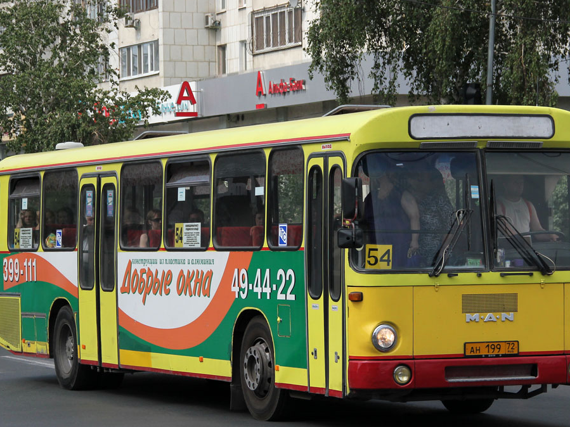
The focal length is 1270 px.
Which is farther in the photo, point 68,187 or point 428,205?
point 68,187

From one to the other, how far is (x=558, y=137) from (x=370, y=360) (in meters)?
2.57

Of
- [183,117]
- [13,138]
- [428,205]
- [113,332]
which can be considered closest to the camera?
[428,205]

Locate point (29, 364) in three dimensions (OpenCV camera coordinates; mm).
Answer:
(-3742, 2215, 18731)

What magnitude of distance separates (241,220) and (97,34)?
27.0 m

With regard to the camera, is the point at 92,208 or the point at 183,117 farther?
the point at 183,117

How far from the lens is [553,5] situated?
1172 inches

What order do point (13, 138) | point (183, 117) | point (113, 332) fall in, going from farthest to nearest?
point (183, 117) > point (13, 138) > point (113, 332)

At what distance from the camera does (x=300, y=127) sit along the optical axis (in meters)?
11.3

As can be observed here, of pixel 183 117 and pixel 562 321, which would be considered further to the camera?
pixel 183 117

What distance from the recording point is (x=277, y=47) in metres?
46.5

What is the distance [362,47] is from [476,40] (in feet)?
9.62

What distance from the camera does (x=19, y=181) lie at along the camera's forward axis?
16.9 m

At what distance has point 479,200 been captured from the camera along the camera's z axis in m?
10.4

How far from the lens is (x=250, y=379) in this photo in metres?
11.9

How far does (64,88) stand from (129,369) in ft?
77.3

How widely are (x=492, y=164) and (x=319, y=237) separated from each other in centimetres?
159

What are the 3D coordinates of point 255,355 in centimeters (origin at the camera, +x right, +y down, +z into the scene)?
(-27, 130, 1170)

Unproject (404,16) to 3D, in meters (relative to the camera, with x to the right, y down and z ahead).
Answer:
(2.98, -4.94, 31.68)

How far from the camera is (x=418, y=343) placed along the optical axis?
33.6 feet

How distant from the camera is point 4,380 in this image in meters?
16.2

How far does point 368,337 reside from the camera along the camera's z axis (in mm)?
10133

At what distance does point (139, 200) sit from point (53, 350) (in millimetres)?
2932
